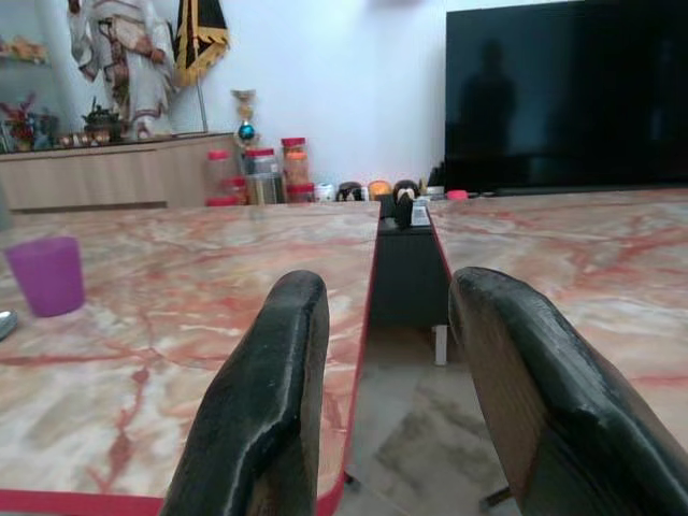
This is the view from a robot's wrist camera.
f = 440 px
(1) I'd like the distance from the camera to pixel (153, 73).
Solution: It's 1523 millimetres away.
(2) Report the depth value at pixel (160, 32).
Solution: The camera is 1511 millimetres from pixel (160, 32).
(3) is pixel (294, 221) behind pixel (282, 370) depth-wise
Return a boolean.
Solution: true
